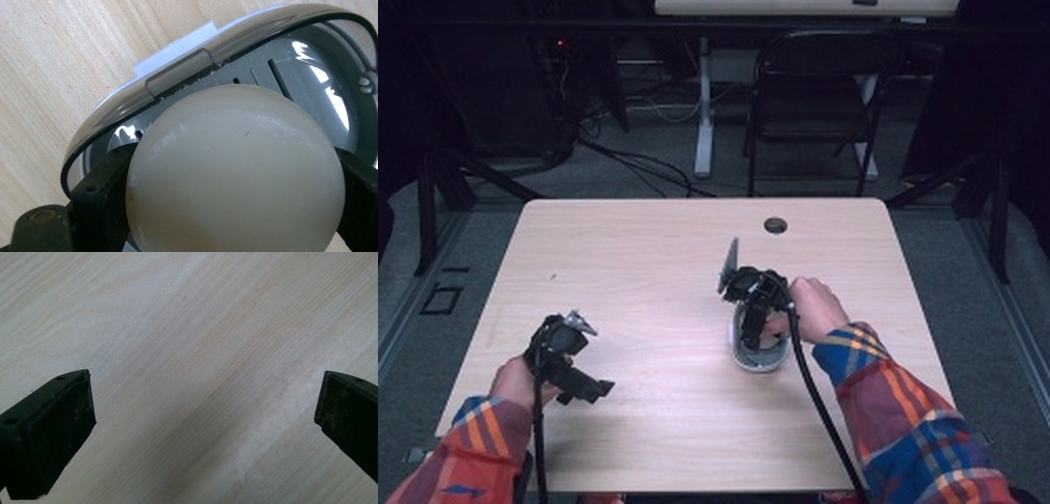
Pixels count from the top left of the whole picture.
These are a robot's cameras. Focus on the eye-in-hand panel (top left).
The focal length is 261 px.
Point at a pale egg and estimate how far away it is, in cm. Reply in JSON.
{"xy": [236, 183], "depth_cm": 7.0}
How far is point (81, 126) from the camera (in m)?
0.141
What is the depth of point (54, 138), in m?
0.148
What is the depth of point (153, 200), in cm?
7.4
